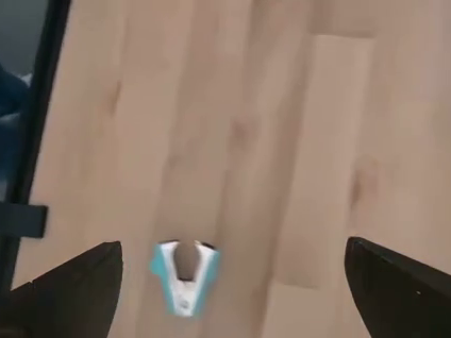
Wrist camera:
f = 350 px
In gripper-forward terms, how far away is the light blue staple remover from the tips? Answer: 10.4 cm or so.
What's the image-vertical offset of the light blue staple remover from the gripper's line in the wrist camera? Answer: Looks like 9.3 cm down.
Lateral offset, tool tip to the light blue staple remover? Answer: Should be 2.5 cm left.
